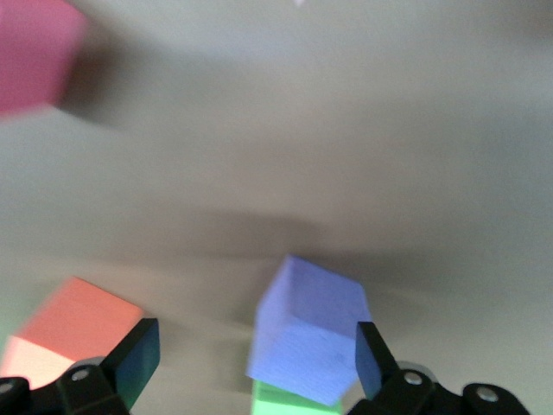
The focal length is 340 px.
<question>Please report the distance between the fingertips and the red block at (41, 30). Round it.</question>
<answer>18 centimeters</answer>
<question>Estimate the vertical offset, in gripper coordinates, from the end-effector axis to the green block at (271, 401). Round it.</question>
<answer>6 centimeters down</answer>
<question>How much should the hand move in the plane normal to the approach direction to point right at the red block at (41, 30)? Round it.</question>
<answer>10 centimeters left; 15 centimeters up</answer>
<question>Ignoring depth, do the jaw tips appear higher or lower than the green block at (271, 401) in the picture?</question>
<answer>higher</answer>
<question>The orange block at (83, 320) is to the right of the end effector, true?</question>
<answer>no</answer>
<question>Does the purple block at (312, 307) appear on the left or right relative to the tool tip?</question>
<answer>right</answer>
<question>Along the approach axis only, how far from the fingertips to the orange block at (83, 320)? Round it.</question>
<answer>7 centimeters</answer>
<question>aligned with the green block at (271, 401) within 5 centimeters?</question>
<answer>no</answer>
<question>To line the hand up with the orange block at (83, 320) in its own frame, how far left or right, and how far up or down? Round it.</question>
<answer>13 centimeters left; 2 centimeters down</answer>
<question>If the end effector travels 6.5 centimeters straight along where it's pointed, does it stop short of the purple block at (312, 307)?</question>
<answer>no</answer>
